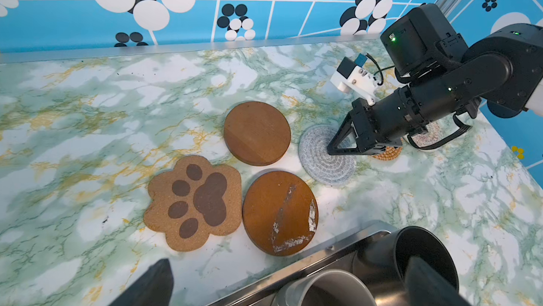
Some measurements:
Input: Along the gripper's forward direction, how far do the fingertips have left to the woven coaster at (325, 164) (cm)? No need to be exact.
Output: In the gripper's forward direction, the gap from the tips to the woven coaster at (325, 164) measures 29 cm.
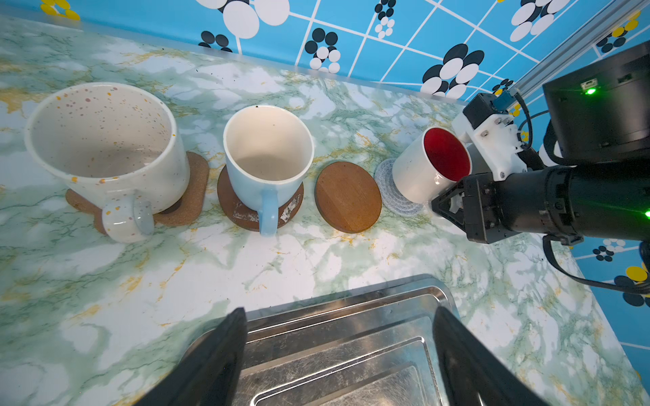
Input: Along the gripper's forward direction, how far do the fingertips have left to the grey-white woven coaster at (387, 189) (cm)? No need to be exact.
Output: In the gripper's forward direction, the gap from the tips to the grey-white woven coaster at (387, 189) measures 28 cm.
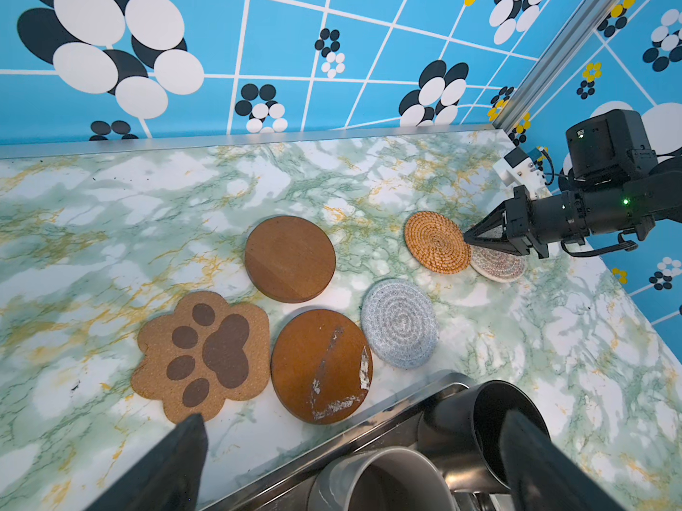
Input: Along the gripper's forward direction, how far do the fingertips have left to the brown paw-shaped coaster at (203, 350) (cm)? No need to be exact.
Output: In the gripper's forward direction, the gap from the tips to the brown paw-shaped coaster at (203, 350) measures 18 cm.
